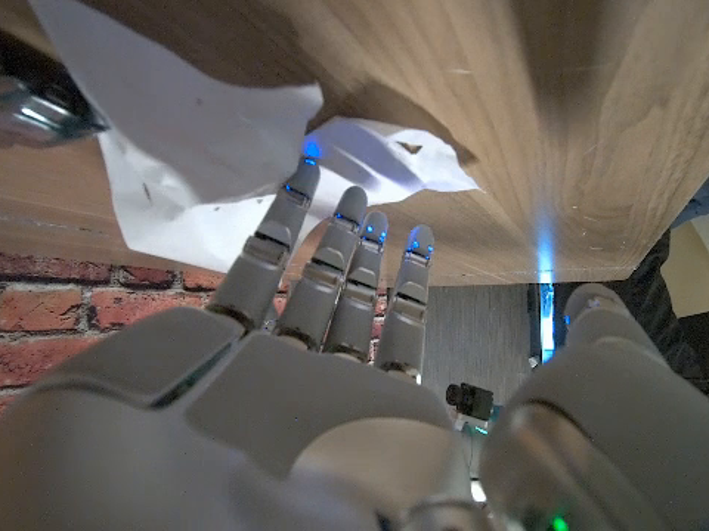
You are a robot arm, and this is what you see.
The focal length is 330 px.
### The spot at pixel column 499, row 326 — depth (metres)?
2.065 m

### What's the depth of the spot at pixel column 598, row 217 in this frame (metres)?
0.229 m

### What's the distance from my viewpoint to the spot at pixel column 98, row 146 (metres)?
0.157 m

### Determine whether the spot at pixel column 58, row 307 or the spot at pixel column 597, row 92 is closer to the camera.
the spot at pixel column 597, row 92

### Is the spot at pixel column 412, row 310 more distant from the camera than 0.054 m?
yes

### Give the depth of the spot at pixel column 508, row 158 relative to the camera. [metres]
0.147 m

